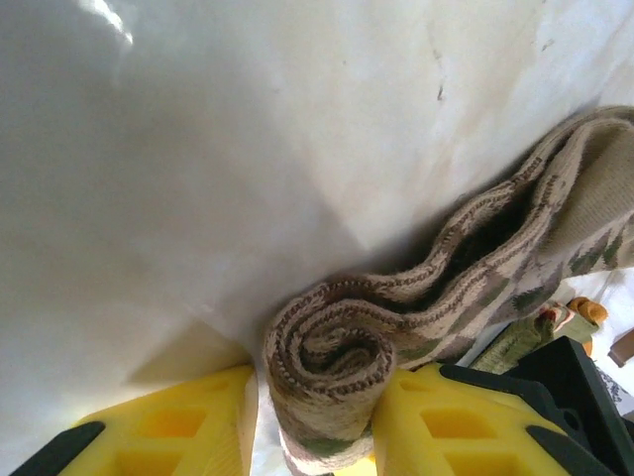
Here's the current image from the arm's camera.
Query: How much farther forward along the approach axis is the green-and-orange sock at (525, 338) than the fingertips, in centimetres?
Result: 9.9 cm.
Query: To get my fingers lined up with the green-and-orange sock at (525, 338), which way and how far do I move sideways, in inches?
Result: 4.6 in right.
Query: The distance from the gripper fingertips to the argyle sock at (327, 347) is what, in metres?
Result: 0.017 m.
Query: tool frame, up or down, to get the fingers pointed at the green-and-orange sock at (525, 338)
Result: Down.
